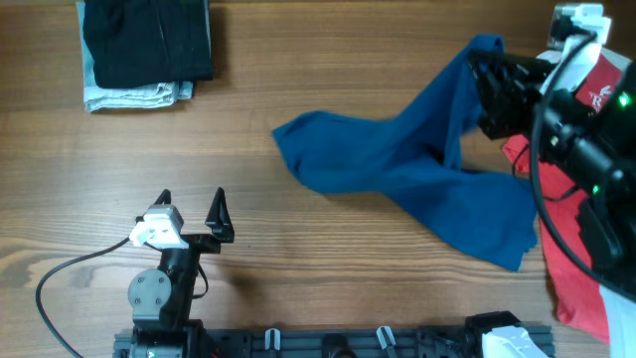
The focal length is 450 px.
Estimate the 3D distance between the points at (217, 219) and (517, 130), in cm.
43.6
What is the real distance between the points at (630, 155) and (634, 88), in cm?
5.6
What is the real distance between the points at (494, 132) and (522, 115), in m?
0.030
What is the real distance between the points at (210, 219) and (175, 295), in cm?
12.8
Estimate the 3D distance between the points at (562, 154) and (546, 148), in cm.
1.6
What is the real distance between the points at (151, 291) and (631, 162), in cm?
54.2
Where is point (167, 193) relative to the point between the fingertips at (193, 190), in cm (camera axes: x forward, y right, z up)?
1.0, -4.6, -0.5
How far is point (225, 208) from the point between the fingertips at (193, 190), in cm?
6.4
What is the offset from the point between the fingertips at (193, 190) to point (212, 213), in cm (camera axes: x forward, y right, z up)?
-5.6, 4.4, -3.4
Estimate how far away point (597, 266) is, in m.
0.381
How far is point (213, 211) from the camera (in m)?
0.700
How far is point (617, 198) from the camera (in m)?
0.367
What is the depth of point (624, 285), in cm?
35.1
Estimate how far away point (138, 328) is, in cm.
64.9
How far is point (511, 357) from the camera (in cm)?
60.6
